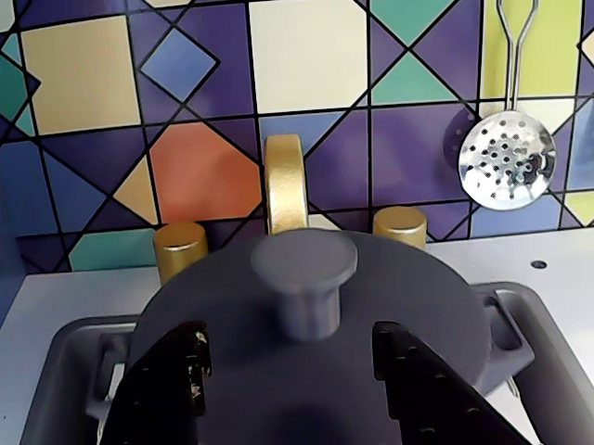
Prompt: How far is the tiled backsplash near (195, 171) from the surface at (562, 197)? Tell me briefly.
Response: Close to 8.3 inches.

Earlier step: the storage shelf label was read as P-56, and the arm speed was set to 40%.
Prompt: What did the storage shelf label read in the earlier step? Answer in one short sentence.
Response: The storage shelf label read P-56.

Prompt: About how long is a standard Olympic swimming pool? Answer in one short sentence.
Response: A standard Olympic swimming pool is 50 metres long.

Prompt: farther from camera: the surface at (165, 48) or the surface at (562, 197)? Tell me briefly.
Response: Probably the surface at (562, 197).

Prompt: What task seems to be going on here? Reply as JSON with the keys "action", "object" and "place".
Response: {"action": "moving in to grasp or just releasing", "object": "dark grey round lid with a knob", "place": "over the sink of a toy kitchen"}

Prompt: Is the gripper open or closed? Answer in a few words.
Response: It is open.

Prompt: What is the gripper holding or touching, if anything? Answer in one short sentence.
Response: It doesn't seem to be gripping anything, though the knob of a dark grey lid is between its fingers.

